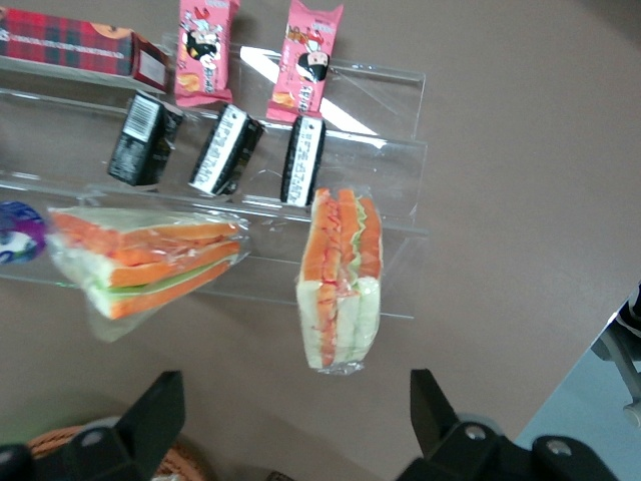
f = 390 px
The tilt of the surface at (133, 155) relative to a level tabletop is 4 degrees.
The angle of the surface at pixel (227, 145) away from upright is 88 degrees.
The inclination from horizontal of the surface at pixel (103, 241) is 39 degrees.
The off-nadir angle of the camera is 8 degrees.
